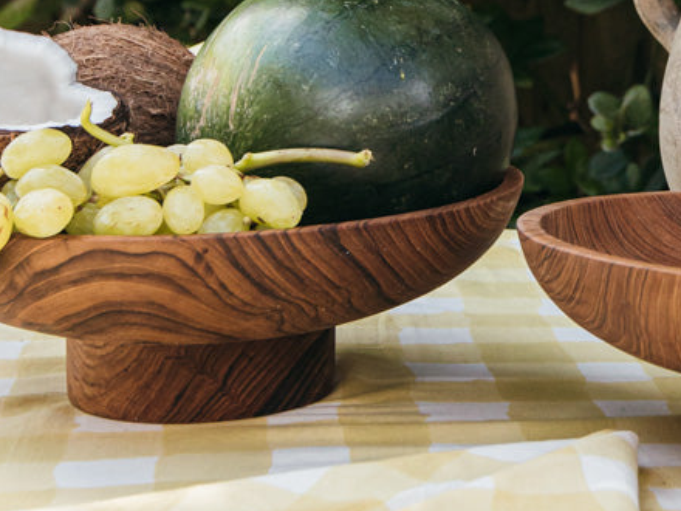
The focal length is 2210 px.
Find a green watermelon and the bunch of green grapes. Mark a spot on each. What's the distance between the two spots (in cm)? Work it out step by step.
Green watermelon: pixel (359, 89), depth ~ 102.1 cm
Bunch of green grapes: pixel (110, 197), depth ~ 95.4 cm
Offset across the image ~ 11.2 cm
Depth offset = 102.1 - 95.4 = 6.7 cm
Distance = sqrt(offset across the image**2 + depth offset**2) = sqrt(11.2**2 + 6.7**2) = 13.1 cm
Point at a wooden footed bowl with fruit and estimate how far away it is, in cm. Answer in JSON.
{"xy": [203, 188], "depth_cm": 95.6}
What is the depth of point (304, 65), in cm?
102.6
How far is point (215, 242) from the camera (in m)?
0.926
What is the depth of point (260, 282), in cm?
93.8
